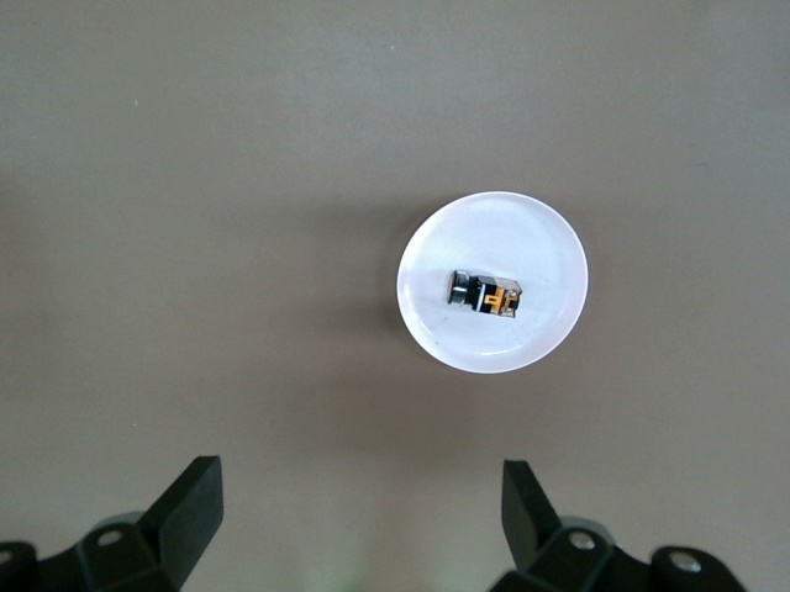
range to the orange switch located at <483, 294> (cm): 44.9
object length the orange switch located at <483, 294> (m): 0.066
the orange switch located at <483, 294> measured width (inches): 1.3
